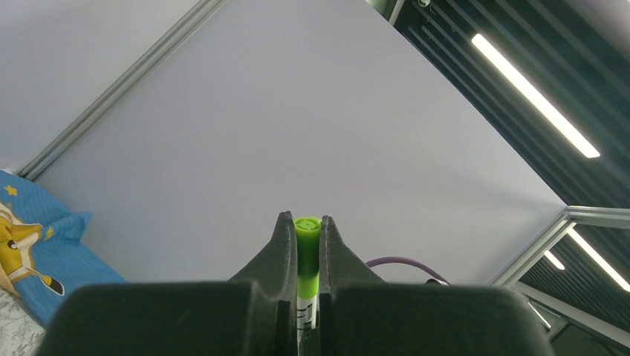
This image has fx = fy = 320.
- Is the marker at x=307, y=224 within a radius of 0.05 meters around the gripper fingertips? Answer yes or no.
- yes
